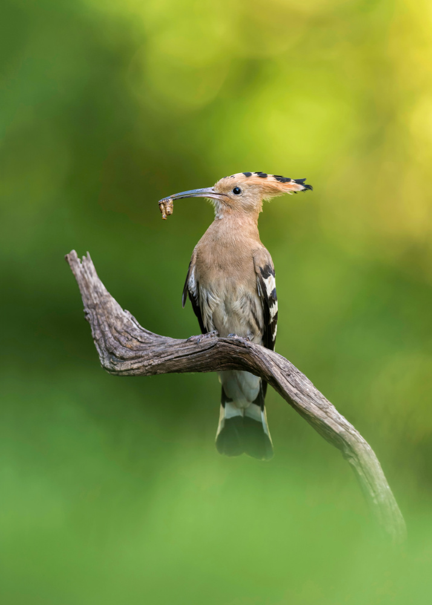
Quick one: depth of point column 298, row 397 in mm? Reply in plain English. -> Roughly 640mm.
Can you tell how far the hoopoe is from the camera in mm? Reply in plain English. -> The depth is 742mm.
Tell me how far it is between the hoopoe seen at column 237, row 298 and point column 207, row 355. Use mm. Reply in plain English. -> Just about 79mm.
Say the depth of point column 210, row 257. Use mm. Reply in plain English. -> Maybe 742mm.
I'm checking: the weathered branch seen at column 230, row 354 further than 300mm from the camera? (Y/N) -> Y
